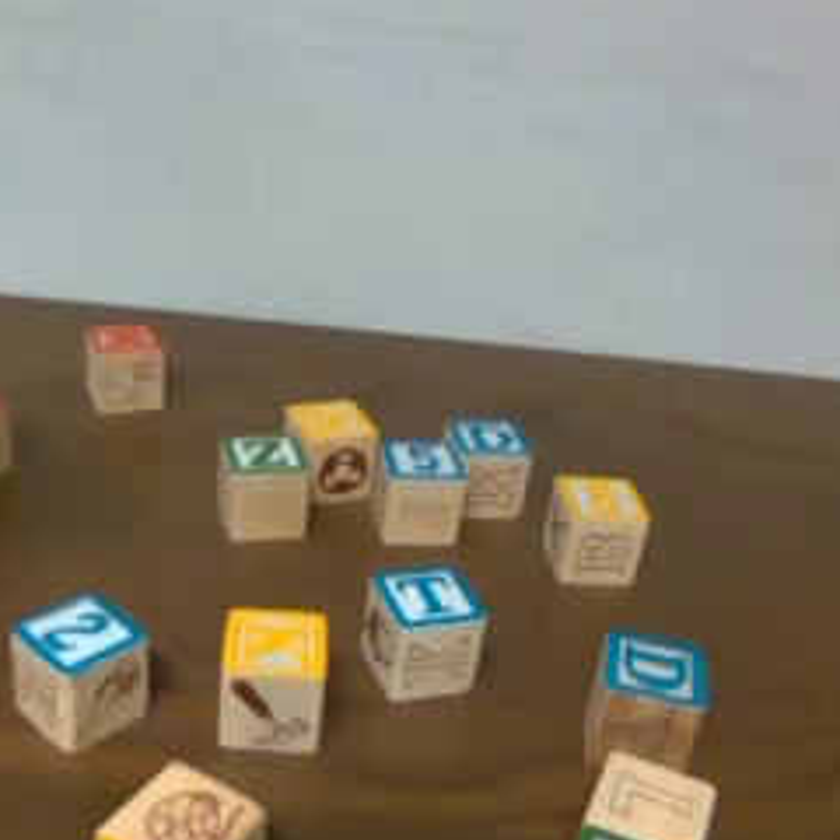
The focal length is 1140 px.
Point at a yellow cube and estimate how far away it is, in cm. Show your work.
Pixel: (274, 642)
Opposite edges: (268, 751), (279, 611)
Size in the image = √((279 - 268)² + (751 - 611)²) = 140 px
Physical size ≈ 4.1 cm
Depth = focal length × physical size / size in the image = 1140 × 4.1 / 140 = 33.4 cm
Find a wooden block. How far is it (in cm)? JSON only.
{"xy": [183, 838], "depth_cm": 27.1}
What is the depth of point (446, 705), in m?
0.367
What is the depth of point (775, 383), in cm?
61.6
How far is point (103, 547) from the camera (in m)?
0.421
